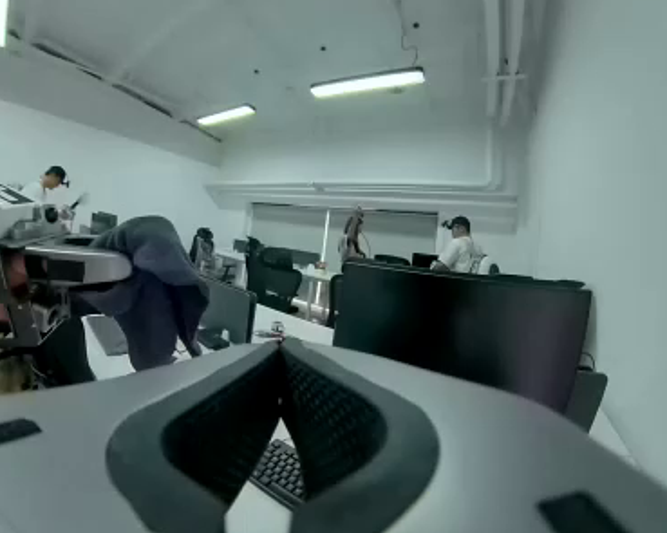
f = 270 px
Looking at this photo, what's the depth of point (261, 91), in m? Reply in plain English. Answer: Around 3.32 meters.
By what amount is point (223, 60) deeper than point (478, 335), in m? Reply in plain English. Answer: Around 1.97 meters deeper.
Which has more distance from the camera: point (273, 132) or point (375, 183)? Reply in plain English. Answer: The farther one is point (273, 132).
Estimate the camera's range to point (416, 219). Give it in m. Reply in plain English. Answer: The camera is 3.87 meters from point (416, 219).
How far is point (230, 255) from me, looking through this camera, in m? Reply in plain English. Answer: Roughly 4.01 meters.
Please estimate how far point (273, 132) lies from point (261, 91). Give it in m. Reply in plain English. Answer: Just about 0.96 meters.
